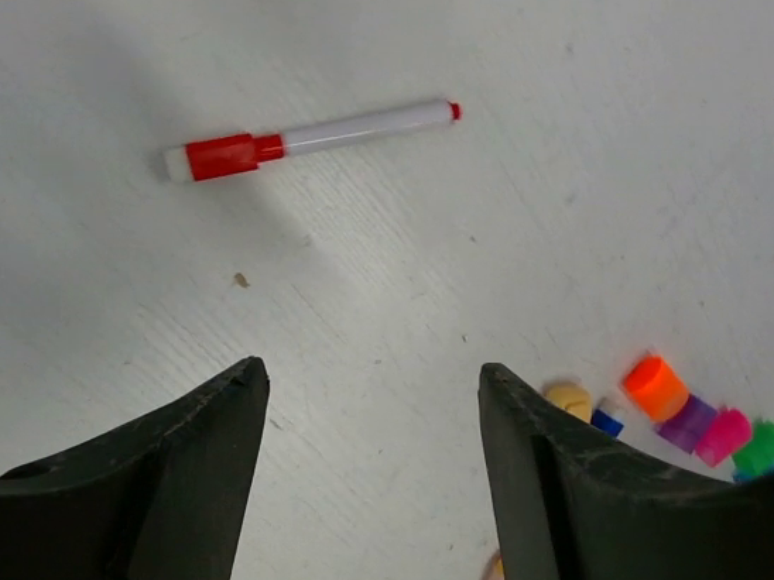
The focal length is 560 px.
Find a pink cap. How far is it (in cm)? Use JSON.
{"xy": [729, 432], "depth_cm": 33.3}
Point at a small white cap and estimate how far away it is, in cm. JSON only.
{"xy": [177, 158], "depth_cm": 19.2}
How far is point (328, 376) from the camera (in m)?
0.25
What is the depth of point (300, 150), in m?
0.21
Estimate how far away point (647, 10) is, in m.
0.24
